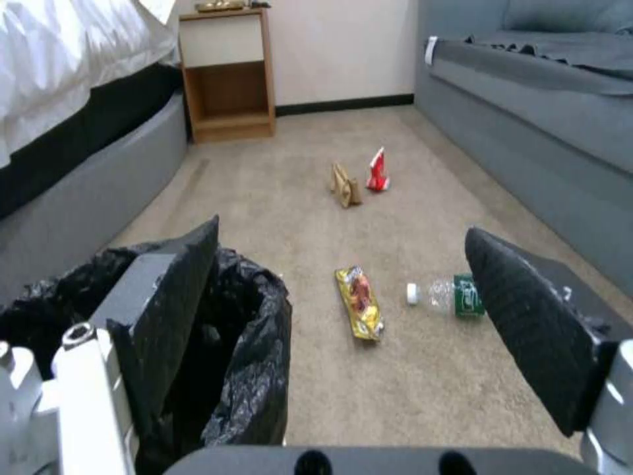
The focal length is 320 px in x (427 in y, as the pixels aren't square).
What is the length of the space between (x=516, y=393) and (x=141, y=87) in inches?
51.94

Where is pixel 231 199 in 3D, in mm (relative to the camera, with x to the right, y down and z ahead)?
(-300, -96, 1116)

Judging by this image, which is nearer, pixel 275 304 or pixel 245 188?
pixel 275 304

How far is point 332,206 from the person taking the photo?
3.412 ft

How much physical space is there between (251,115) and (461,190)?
1083mm

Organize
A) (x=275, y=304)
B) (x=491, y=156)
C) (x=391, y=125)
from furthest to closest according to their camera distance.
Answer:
(x=391, y=125), (x=491, y=156), (x=275, y=304)

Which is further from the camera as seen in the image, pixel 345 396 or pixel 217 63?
pixel 217 63

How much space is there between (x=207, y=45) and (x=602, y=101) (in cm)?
143.1

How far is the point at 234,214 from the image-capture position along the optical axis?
103.3 centimetres

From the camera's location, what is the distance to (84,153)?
2.831 feet

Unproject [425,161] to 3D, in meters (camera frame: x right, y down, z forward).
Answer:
(0.433, -0.224, 1.287)

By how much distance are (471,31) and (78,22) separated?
169.9cm

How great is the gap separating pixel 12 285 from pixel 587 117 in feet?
4.156

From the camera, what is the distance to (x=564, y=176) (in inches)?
31.30

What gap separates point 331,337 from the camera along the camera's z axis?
0.636 metres

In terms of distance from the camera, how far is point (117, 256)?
33.5 cm

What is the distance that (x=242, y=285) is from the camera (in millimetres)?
323

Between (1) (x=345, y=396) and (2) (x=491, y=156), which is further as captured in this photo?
(2) (x=491, y=156)

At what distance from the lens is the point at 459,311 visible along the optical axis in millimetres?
634

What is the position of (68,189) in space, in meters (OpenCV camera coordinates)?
(-0.626, -0.090, 0.798)

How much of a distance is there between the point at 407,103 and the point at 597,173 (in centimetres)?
136.2

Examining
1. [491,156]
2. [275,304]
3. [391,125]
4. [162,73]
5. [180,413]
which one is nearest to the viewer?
[275,304]

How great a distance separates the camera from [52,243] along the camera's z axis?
75.6 centimetres
